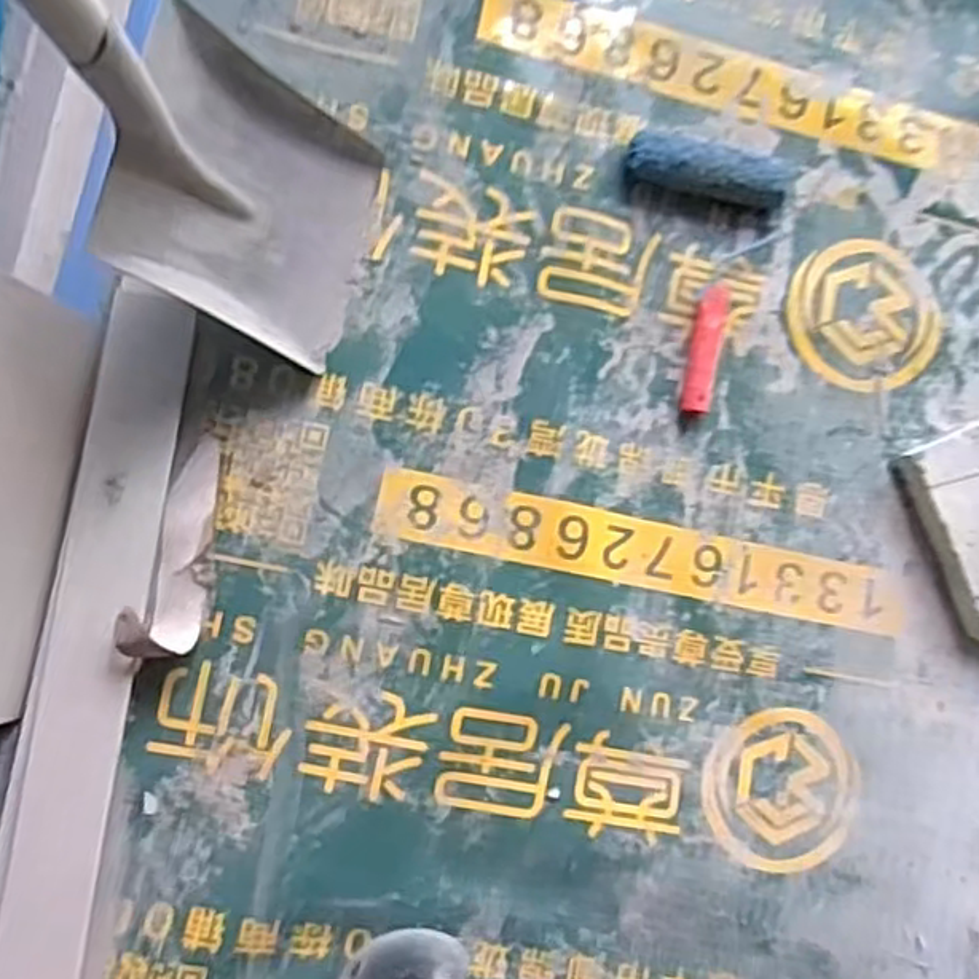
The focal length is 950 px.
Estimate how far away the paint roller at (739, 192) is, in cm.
92.8
